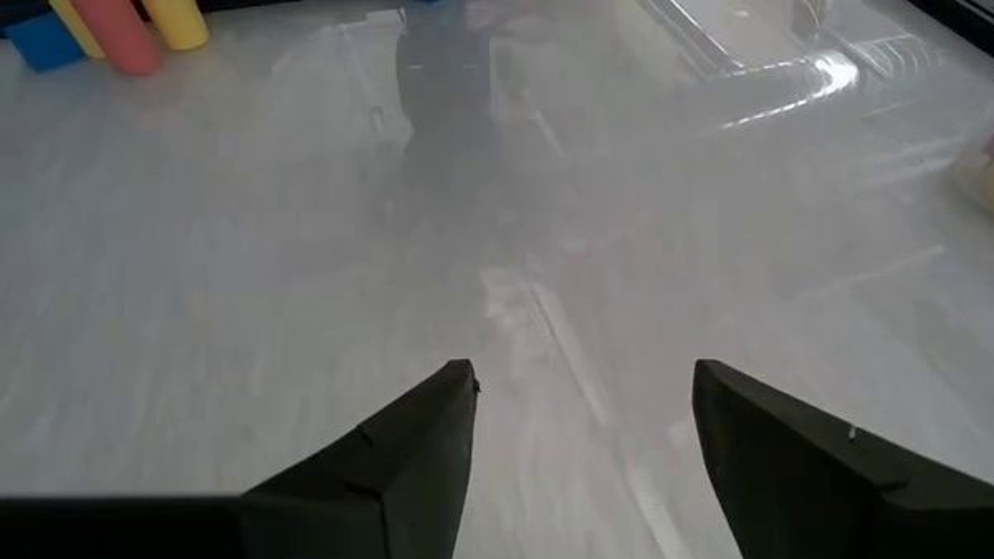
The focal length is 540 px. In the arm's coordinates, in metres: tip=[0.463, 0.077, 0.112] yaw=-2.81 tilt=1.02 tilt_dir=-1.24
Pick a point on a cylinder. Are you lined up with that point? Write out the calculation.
Cylinder: at (119, 40)
Spot straight below the gripper: (557, 531)
Gap right in the image ≈ -0.263 m
Gap up in the image ≈ 0.272 m
Image right, in the arm's axes = (cos(yaw), sin(yaw)) = (cos(-2.81), sin(-2.81)) = (-0.946, -0.326)
Image up, in the arm's axes = (-sin(yaw), cos(yaw)) = (0.326, -0.946)
Move = gap right · image right + gap up · image up = -0.263 · (-0.946, -0.326) + 0.272 · (0.326, -0.946) = (0.337, -0.172) m
Goal = tip + move = (0.463, 0.077) + (0.337, -0.172) = (0.800, -0.095) m
Distance to move = √(0.337² + (-0.172)²) = 0.378 m
Lined up (within 0.02 m)? 0.378 ≥ 0.02, so no
